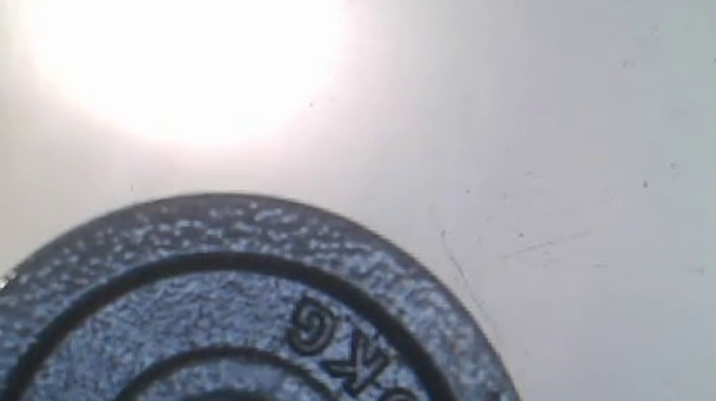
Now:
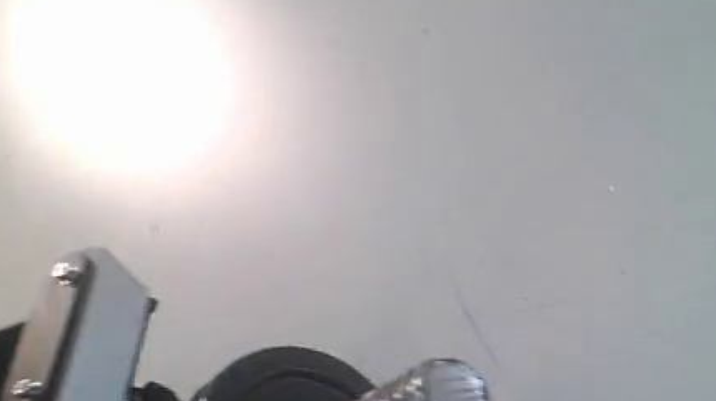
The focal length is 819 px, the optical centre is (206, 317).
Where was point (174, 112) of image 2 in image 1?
[141, 55]
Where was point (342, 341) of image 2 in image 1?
hidden
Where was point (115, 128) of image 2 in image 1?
[92, 84]
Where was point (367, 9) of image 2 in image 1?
out of view
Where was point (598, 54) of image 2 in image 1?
out of view
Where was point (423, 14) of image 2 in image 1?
out of view
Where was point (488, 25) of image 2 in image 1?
out of view
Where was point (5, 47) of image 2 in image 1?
out of view
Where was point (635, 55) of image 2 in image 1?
out of view
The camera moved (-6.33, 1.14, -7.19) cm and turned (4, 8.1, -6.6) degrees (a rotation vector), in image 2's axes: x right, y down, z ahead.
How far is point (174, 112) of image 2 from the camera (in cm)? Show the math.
Same point in image 1: (141, 55)
Lens distortion: small
With the camera's turn undone = (141, 55) rotated by (-4, -8.1, 6.6) degrees = (53, 100)
Shift in x = 53 - 174 = -121 px
Pixels from centre = 53 - 206 = -153 px
Depth = (focal length * move right - pixels from centre * move ahead) / shift = (819 * (-6.33) - (-153) * (-7.19)) / (-121) = (-5184.27 - 1100.07) / (-121) = -6284.34 / (-121) = 51.9 cm
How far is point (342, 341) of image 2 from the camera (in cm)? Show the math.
Same point in image 1: hidden, so can't triangulate
Depth ~ 37.7 cm
